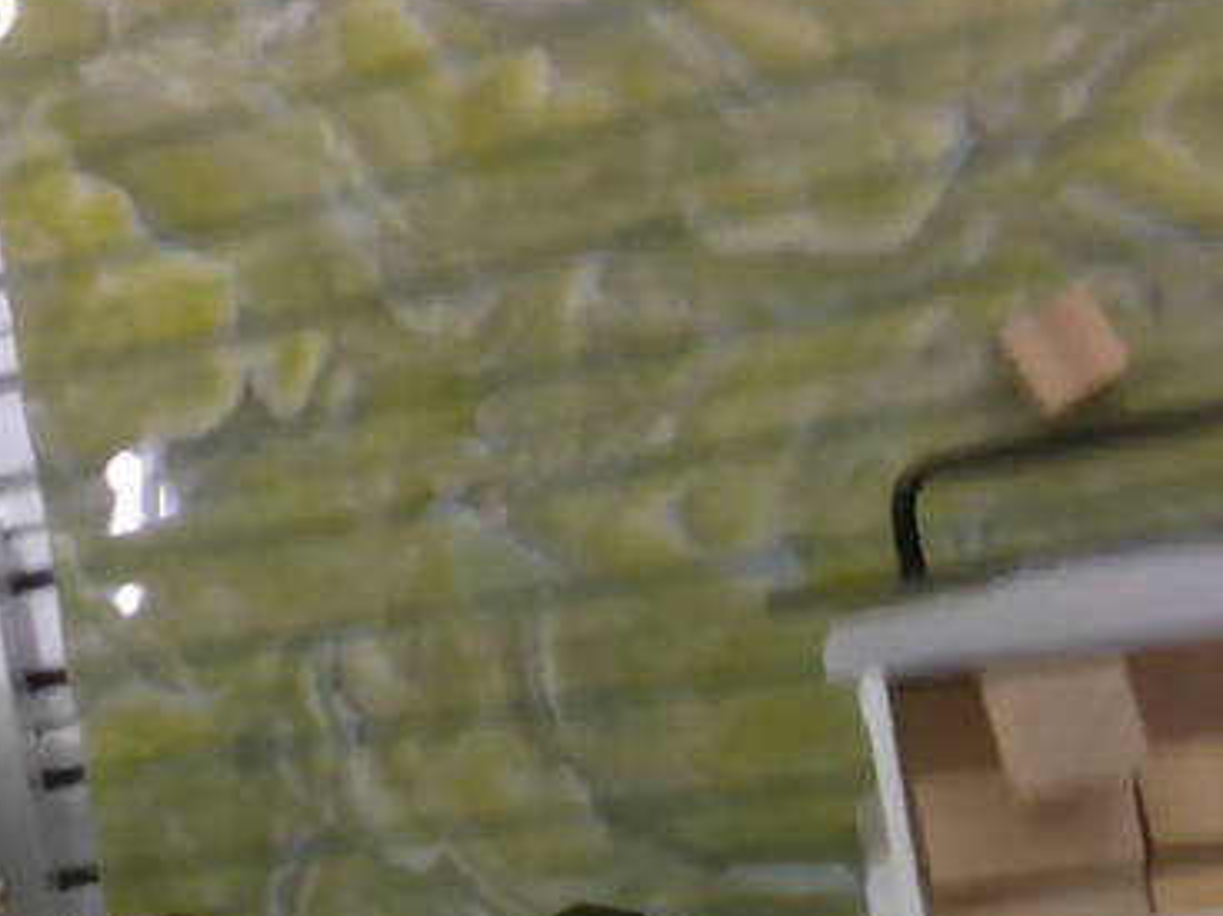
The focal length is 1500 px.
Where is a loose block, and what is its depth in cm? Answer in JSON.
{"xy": [1064, 348], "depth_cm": 47.6}
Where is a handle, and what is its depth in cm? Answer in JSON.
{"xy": [1178, 424], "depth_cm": 49.4}
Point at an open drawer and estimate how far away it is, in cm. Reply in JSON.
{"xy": [1148, 777], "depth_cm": 35.7}
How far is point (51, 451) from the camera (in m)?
0.602
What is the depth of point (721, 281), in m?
0.531
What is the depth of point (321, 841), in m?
0.578
